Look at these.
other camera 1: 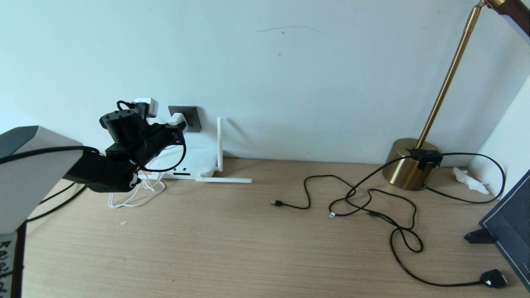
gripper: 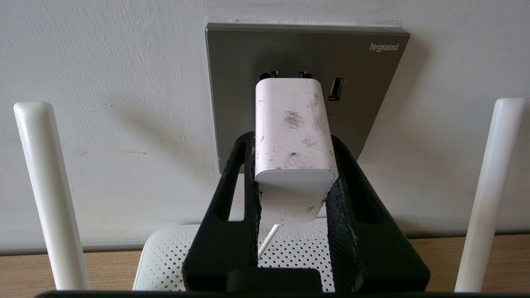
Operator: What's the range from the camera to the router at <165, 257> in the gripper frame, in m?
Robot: 0.195
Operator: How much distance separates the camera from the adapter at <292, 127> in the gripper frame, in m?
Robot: 0.103
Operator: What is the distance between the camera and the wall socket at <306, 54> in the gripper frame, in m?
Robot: 0.118
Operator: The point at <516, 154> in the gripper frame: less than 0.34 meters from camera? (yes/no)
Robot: yes
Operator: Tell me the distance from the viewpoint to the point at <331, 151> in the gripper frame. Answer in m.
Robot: 0.100
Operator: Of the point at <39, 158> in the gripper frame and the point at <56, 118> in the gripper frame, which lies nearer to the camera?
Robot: point at <39, 158> in the gripper frame
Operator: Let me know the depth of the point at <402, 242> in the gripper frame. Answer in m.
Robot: 0.075
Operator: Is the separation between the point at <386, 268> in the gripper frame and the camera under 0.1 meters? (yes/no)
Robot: yes
